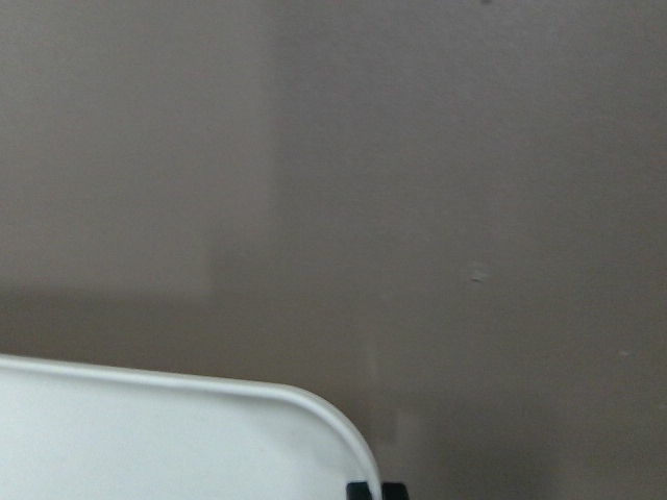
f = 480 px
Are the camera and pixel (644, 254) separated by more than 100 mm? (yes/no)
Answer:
yes
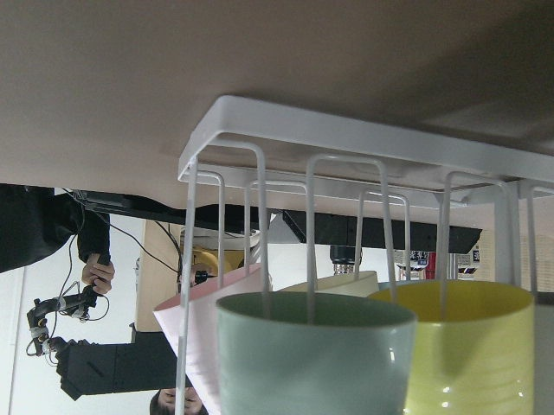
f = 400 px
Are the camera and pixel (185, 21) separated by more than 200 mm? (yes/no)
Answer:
no
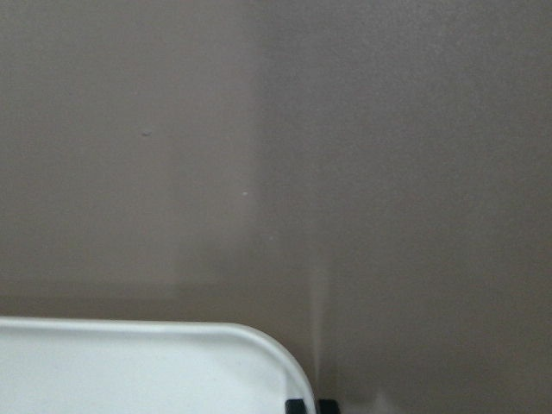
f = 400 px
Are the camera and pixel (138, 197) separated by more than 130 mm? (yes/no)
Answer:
yes
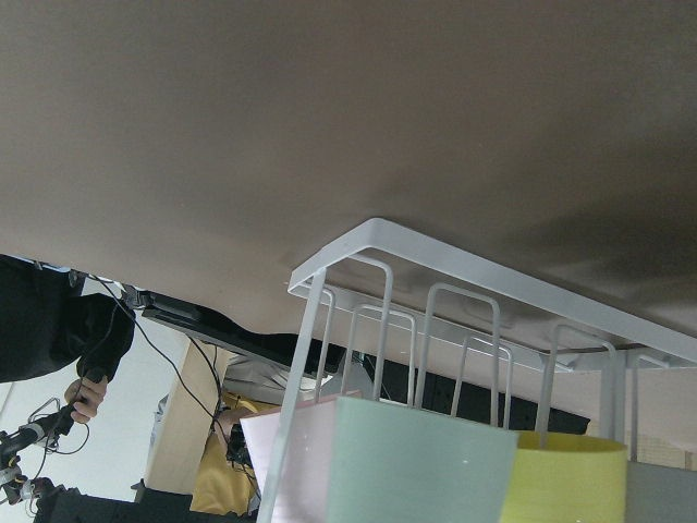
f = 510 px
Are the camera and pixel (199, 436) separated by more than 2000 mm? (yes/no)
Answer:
no
